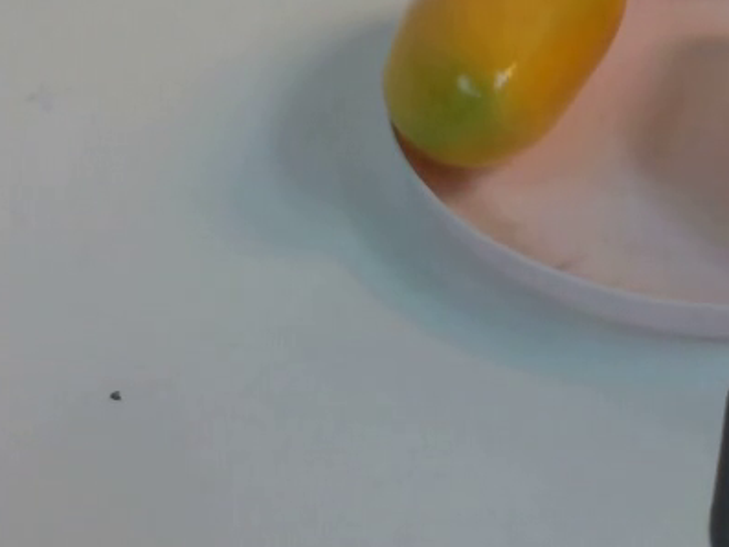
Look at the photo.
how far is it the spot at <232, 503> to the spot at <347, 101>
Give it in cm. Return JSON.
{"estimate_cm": 15.3}
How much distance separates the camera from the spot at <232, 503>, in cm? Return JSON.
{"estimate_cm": 25.6}
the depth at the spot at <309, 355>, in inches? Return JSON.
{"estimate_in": 11.2}
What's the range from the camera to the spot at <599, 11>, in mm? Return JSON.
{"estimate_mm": 310}
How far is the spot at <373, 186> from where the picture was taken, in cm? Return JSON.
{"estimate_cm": 32.9}
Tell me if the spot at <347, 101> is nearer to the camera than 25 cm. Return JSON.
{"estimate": false}
